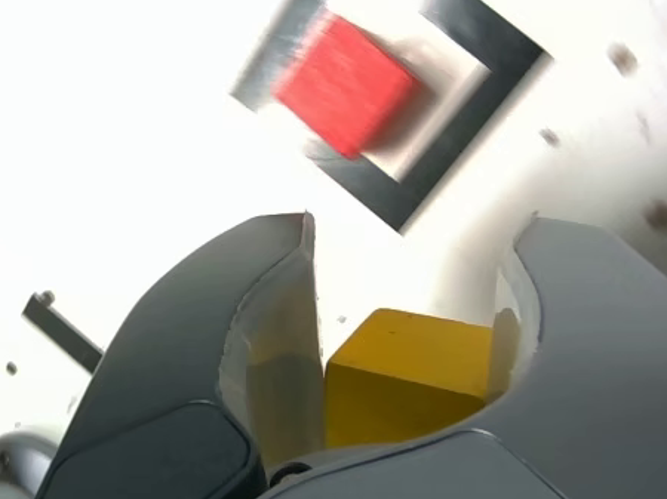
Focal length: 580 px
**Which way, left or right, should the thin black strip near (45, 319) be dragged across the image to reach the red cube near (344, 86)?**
Right

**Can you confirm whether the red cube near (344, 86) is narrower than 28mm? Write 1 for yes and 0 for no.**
0

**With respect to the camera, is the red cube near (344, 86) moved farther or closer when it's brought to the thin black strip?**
Farther

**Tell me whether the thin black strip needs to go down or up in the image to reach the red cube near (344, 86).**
Up

